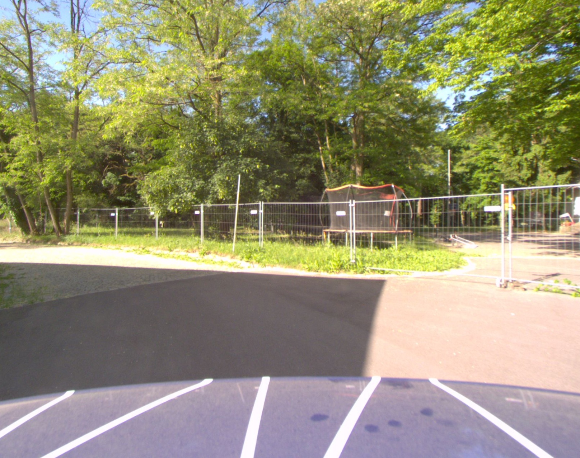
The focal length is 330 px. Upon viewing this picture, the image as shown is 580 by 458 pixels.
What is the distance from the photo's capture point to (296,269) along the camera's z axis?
31.6 ft

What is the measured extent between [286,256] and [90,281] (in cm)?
548

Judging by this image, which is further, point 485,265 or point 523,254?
point 523,254

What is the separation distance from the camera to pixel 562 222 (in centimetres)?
3046

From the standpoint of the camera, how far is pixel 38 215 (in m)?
21.0

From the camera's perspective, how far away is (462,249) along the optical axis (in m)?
19.2

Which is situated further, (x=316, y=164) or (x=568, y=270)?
(x=316, y=164)

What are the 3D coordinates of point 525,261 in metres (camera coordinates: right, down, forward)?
(8.34, 1.15, 12.43)

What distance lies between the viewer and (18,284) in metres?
7.82

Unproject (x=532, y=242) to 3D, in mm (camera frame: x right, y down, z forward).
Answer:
(15591, 831, 22644)

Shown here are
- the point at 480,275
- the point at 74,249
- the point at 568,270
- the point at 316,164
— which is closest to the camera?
the point at 480,275

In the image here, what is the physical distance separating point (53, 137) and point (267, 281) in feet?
50.3

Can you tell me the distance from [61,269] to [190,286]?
553 centimetres

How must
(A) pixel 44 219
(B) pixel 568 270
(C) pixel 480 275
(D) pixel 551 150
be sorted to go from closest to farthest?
(C) pixel 480 275 < (B) pixel 568 270 < (D) pixel 551 150 < (A) pixel 44 219

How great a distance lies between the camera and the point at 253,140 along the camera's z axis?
13.0m

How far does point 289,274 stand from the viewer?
939cm

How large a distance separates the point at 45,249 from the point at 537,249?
25467 mm

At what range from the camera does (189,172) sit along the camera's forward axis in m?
14.7

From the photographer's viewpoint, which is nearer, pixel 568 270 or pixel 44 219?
pixel 568 270

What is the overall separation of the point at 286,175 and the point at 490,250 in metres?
12.2

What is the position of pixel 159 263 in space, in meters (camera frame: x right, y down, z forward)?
(-4.58, 1.20, 11.08)

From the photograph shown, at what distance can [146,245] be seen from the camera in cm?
1510

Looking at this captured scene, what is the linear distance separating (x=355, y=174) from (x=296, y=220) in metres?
10.6
